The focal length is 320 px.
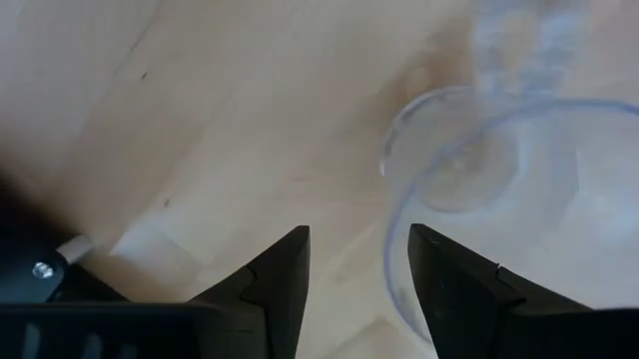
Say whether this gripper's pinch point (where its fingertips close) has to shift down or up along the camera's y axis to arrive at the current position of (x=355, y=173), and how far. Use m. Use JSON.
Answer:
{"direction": "up", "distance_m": 0.024}

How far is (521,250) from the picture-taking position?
0.178 m

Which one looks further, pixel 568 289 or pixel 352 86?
pixel 568 289

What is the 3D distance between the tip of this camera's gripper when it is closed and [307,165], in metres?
0.067

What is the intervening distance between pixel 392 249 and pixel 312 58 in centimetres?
11.1

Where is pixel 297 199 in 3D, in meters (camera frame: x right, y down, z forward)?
(-0.014, 0.009, 0.175)

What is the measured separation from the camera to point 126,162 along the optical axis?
17.3cm

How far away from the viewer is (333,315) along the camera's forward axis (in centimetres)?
20.4

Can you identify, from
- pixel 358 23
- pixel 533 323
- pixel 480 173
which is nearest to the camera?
pixel 533 323

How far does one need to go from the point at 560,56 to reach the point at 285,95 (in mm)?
124

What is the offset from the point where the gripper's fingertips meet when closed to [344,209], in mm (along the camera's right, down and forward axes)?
(2, -5, 66)

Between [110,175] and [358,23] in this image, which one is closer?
[358,23]

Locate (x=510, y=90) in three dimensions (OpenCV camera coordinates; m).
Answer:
(0.086, -0.043, 0.147)

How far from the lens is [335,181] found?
16.9cm

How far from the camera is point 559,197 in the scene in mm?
164

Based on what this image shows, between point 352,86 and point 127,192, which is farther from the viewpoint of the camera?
point 127,192

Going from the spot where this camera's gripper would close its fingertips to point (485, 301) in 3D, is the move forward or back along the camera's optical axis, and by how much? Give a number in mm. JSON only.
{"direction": "back", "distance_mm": 48}

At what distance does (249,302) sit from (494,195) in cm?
14.9

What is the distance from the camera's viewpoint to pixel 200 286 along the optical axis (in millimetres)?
201

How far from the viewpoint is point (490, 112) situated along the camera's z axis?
0.151m

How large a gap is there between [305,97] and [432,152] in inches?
2.69

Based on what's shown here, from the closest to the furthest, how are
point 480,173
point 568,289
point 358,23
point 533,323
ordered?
point 533,323, point 358,23, point 480,173, point 568,289

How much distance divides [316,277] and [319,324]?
0.037 m

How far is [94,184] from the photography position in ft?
0.587

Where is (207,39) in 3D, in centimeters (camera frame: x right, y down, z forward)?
(-5.3, -6.6, 14.7)

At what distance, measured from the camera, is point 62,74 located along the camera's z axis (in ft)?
0.515

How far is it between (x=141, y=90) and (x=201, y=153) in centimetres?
4.1
